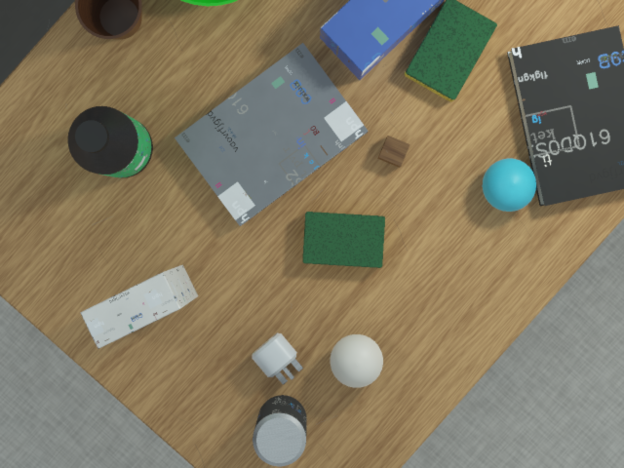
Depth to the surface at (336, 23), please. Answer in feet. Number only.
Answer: 4.2
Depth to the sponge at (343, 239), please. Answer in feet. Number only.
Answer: 4.4
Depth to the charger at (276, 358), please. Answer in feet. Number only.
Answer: 4.4
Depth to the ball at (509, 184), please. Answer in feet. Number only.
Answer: 4.3
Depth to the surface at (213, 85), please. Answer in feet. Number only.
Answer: 4.5
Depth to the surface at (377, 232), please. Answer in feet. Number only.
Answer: 4.4
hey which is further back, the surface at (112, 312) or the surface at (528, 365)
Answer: surface at (528, 365)
